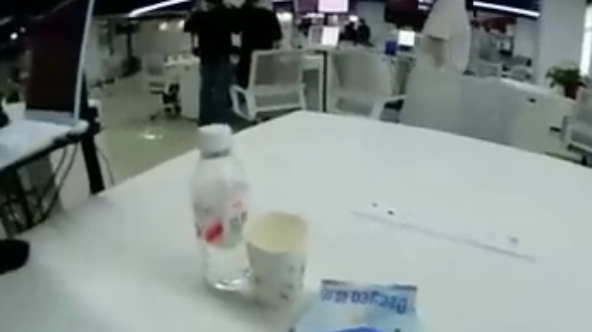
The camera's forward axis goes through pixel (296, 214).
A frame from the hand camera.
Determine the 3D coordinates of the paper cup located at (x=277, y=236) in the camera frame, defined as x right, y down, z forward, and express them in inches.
(-1.2, 0.8, 13.8)
